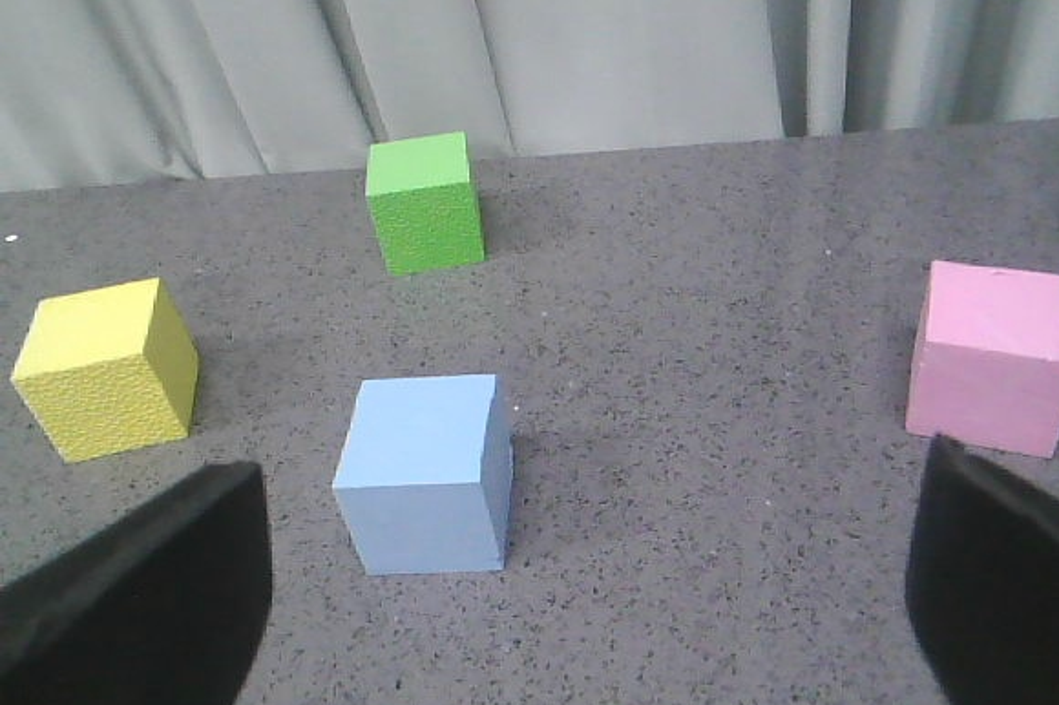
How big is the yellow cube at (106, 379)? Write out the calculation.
Real size ≈ 8.3 cm
Opposite edges: (87, 291), (122, 450)
Size in pixels = √((122 - 87)² + (450 - 291)²) = 163 px
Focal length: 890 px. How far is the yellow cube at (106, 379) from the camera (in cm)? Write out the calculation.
Distance = focal length × real size / size in pixels = 890 × 8.3 / 163 = 45.3 cm
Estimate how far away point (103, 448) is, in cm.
45.7
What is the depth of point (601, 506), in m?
0.409
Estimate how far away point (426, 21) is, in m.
0.586
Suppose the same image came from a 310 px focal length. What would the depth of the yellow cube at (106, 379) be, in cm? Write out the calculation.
Distance = focal length × real size / size in pixels = 310 × 8.3 / 163 = 15.8 cm
